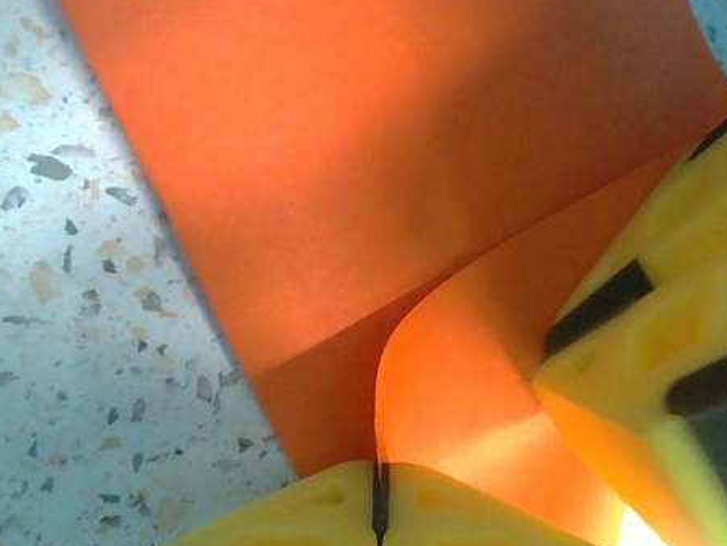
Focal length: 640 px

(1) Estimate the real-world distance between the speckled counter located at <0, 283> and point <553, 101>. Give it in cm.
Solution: That's roughly 8.3 centimeters.
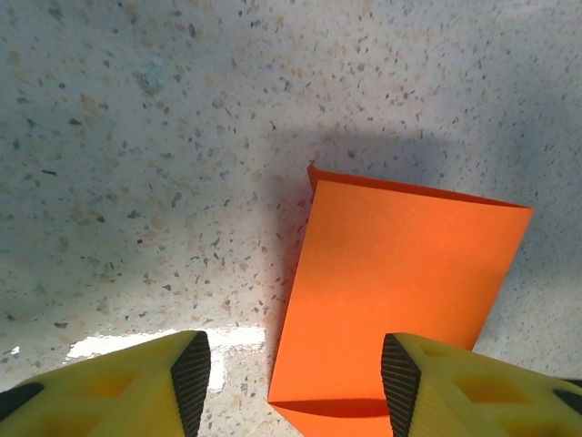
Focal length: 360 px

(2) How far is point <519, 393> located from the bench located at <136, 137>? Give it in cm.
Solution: The distance is about 11.0 centimeters.
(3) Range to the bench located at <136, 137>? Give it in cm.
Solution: I'd say 10.4 centimeters.
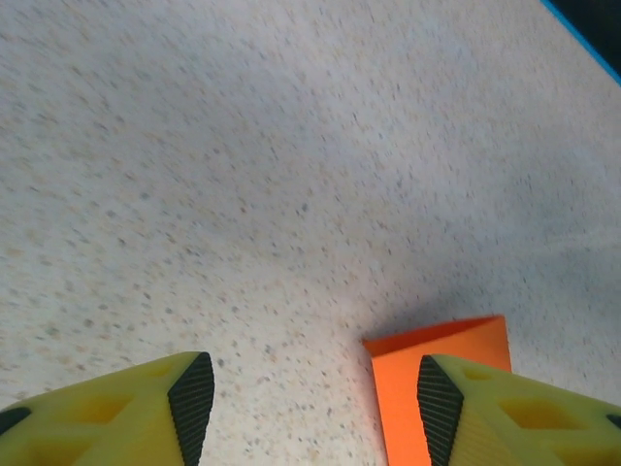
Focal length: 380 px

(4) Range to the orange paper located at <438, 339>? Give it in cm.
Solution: Roughly 22.7 centimeters from the viewpoint.
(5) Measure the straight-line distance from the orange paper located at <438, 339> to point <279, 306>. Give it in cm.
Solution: Looks like 9.7 centimeters.
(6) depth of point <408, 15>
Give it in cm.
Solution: I'd estimate 33.2 centimeters.
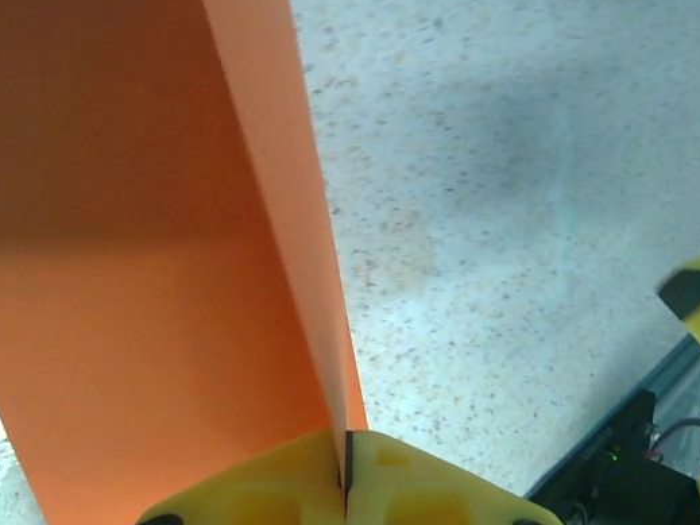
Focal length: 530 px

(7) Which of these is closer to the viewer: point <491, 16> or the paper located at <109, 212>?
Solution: The paper located at <109, 212>, I think.
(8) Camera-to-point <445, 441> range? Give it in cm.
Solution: Depth: 27.5 centimeters.
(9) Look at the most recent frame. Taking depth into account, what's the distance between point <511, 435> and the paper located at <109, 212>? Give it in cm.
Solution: About 27.6 centimeters apart.
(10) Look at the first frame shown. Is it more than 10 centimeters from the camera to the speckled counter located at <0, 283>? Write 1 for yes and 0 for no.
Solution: 0
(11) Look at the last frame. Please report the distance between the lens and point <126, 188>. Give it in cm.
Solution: About 13.1 centimeters.
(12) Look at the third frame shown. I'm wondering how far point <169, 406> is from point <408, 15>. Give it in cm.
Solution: It's about 36.4 centimeters.
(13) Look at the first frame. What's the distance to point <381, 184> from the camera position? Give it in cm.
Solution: I'd say 9.2 centimeters.
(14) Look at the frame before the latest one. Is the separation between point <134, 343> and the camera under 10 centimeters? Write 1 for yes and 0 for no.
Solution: 0
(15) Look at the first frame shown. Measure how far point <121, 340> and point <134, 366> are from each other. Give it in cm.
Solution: Estimated: 0.4 centimeters.
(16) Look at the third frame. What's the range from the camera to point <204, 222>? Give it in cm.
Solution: The depth is 21.1 centimeters.
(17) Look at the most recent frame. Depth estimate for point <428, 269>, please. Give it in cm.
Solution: About 23.6 centimeters.
